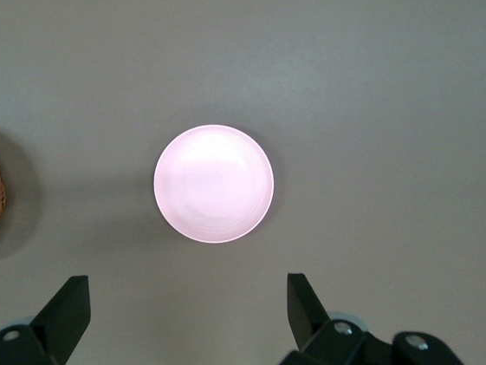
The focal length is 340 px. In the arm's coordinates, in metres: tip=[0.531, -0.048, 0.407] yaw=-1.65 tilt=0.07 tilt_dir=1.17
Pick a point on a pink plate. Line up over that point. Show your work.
Pink plate: at (213, 184)
Where the gripper would land: (217, 170)
Offset right in the picture ≈ -0.006 m
Offset up in the picture ≈ -0.023 m
Picture right, in the arm's axes = (cos(yaw), sin(yaw)) = (cos(-1.65), sin(-1.65)) = (-0.079, -0.997)
Picture up, in the arm's axes = (-sin(yaw), cos(yaw)) = (0.997, -0.079)
Move = offset right · picture right + offset up · picture up = -0.006 · (-0.079, -0.997) + (-0.023) · (0.997, -0.079) = (-0.022, 0.008) m
New position = tip + move = (0.531, -0.048) + (-0.022, 0.008) = (0.509, -0.040) m
Distance to move = √((-0.022)² + 0.008²) = 0.023 m
Lined up already (within 0.02 m)? 0.023 ≥ 0.02, so no
